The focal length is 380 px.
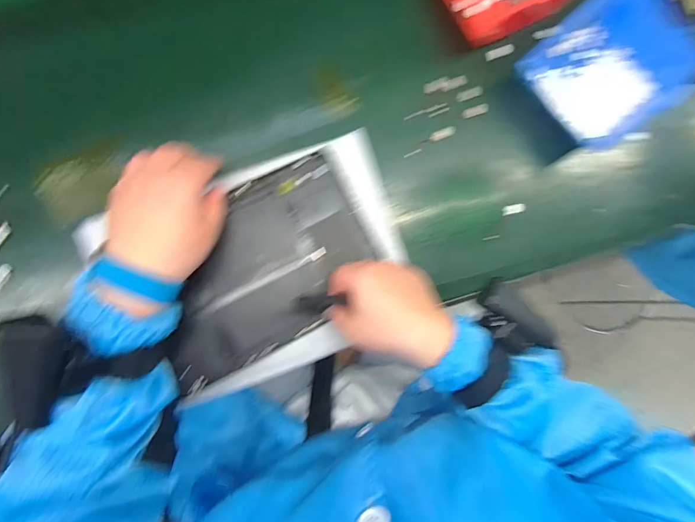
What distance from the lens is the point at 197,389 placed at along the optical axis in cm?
33.9

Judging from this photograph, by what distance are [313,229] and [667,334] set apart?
1.235 meters

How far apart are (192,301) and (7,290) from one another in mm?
172

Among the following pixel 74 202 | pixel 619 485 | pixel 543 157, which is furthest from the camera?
pixel 543 157

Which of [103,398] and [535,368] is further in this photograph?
[535,368]

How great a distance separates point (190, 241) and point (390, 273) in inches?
6.51

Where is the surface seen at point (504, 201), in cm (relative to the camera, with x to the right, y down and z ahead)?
(17.2, -6.5, 41.0)

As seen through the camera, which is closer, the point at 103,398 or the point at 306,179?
the point at 103,398

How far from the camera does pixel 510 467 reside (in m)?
0.267

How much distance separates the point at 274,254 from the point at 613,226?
37.3 cm

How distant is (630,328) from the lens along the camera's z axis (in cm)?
111.4

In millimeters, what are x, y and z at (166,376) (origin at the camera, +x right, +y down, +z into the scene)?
(-142, 91, 296)

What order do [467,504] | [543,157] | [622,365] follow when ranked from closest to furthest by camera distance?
[467,504]
[543,157]
[622,365]

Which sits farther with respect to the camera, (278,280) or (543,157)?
(543,157)

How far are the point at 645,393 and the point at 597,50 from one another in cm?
116.2

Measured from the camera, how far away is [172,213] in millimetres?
281

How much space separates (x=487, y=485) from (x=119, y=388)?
0.858 feet

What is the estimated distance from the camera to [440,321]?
307mm

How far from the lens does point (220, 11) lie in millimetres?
391

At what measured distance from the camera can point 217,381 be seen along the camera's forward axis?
34.7 centimetres

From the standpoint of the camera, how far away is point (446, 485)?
0.254 metres

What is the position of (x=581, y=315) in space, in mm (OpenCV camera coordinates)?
(728, 169, 1160)

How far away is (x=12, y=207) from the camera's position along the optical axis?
35.2cm
